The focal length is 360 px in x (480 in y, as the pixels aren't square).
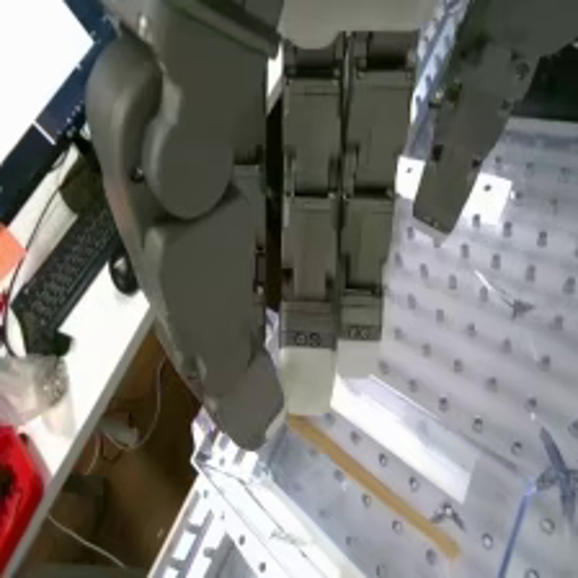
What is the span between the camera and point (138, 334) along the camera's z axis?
53.6 cm

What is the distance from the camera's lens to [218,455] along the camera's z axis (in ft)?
0.909

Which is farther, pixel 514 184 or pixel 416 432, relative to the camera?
pixel 514 184

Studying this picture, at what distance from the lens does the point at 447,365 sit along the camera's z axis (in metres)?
0.272

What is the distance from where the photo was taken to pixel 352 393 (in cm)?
29.1

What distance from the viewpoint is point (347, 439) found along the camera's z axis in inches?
11.05

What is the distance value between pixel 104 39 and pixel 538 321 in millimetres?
864

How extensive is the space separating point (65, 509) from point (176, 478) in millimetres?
553

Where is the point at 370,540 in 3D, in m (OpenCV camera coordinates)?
(0.054, 0.134, 0.247)

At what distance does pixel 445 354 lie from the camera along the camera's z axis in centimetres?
27.6

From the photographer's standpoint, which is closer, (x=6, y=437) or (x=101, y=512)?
(x=6, y=437)

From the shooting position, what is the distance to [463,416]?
0.833ft

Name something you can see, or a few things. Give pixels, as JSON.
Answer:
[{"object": "slim tan wooden chopstick", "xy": [375, 486]}]

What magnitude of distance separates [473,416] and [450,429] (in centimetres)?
2.5

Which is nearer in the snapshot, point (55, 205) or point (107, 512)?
point (55, 205)

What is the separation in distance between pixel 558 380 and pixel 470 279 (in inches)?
3.20

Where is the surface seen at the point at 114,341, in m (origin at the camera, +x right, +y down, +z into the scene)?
(-0.276, 0.063, 0.546)

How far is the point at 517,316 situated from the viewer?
0.263 m
